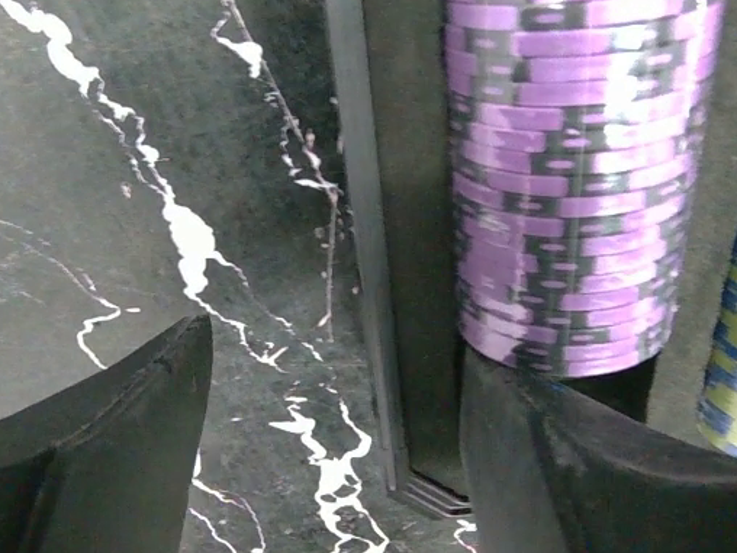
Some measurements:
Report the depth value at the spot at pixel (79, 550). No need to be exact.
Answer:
It's 72 millimetres away.
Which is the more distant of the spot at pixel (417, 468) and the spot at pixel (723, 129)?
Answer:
Looks like the spot at pixel (417, 468).
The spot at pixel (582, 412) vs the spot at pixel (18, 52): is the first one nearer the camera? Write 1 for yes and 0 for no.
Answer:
1
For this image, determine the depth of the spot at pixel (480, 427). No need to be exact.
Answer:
Its depth is about 114 millimetres.
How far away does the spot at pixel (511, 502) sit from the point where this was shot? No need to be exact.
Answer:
Looks like 95 millimetres.
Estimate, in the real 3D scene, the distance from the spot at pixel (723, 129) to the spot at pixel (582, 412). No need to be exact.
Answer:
Approximately 53 millimetres.
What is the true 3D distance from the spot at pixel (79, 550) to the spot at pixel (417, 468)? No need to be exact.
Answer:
Around 85 millimetres, point to point.
